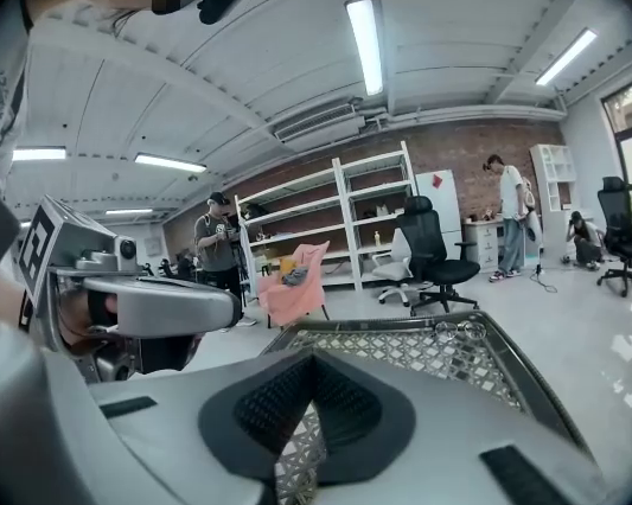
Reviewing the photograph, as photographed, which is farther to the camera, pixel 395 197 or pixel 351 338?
pixel 395 197

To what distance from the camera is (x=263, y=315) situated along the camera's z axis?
223.8 centimetres

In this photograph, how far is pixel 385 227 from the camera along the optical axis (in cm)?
254.3

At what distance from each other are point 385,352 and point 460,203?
281.7 centimetres

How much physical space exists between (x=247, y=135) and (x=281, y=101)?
0.644m

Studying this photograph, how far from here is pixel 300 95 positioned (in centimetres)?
175.3

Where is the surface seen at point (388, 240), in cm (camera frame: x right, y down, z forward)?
(109.1, -18.9, 255.9)

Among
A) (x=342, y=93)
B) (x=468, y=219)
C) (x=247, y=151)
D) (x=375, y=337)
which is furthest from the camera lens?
(x=247, y=151)

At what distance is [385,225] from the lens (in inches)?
100.05

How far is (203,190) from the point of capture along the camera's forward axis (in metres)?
3.630

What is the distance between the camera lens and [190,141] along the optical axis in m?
1.984

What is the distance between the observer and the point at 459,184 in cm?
210.5

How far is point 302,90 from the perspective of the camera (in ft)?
5.495

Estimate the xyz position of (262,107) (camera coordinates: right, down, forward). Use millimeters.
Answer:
(-678, -1821, 1823)

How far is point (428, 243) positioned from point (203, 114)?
2887 mm

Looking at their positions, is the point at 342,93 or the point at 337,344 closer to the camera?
the point at 337,344

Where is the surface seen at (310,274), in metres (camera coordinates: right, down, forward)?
(-0.046, 0.171, 1.377)

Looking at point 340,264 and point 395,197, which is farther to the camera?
point 340,264

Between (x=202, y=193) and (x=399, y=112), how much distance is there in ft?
14.106

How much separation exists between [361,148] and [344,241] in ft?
4.938

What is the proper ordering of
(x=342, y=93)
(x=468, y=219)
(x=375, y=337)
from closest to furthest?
(x=375, y=337) < (x=342, y=93) < (x=468, y=219)

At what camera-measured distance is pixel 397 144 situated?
2335 mm

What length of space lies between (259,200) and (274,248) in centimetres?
86.5
